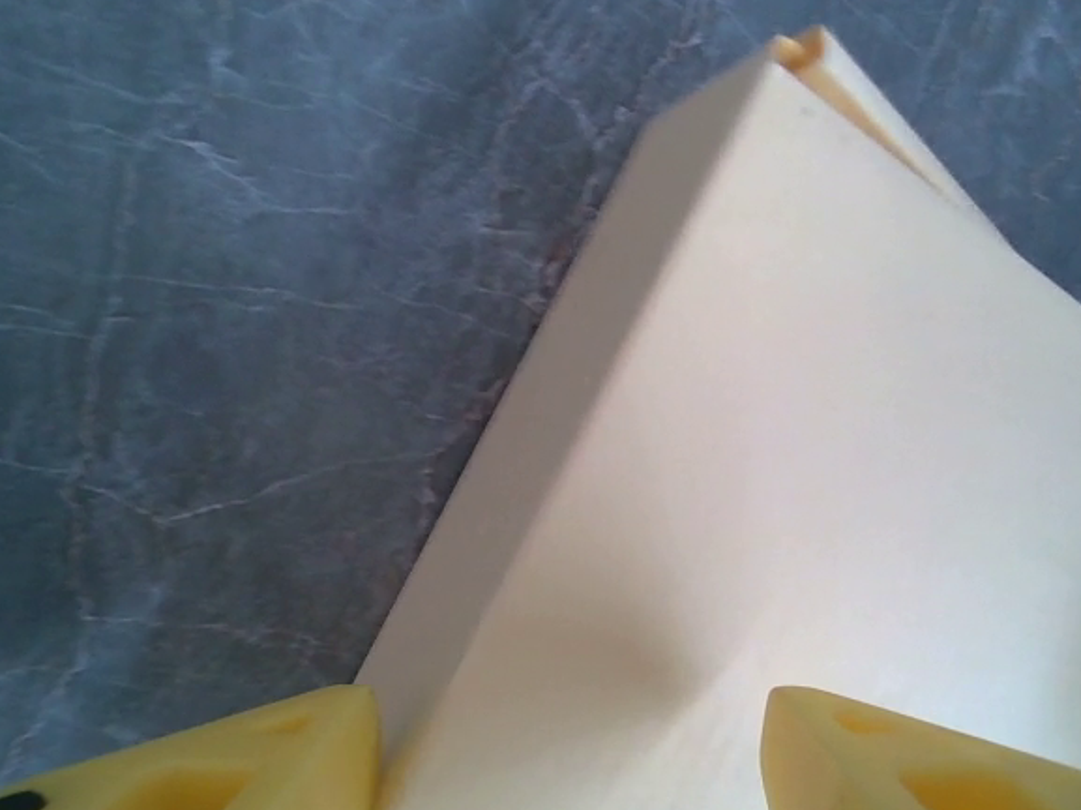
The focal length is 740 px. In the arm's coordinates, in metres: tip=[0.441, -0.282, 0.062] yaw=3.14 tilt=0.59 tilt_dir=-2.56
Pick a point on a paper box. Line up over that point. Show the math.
Paper box: at (814, 465)
Where the gripper would land: (569, 719)
Error right in the picture ≈ 0.038 m
Error up in the picture ≈ 0.030 m
Picture right, in the arm's axes = (cos(yaw), sin(yaw)) = (cos(3.14), sin(3.14)) = (-1.000, 0.002)
Picture up, in the arm's axes = (-sin(yaw), cos(yaw)) = (-0.002, -1.000)
Move = error right · picture right + error up · picture up = 0.038 · (-1.000, 0.002) + 0.030 · (-0.002, -1.000) = (-0.038, -0.030) m
Target = tip + move = (0.441, -0.282) + (-0.038, -0.030) = (0.403, -0.312) m
Distance to move = √((-0.038)² + (-0.030)²) = 0.048 m
Lined up before the move (within 0.02 m)? 0.048 ≥ 0.02, so no
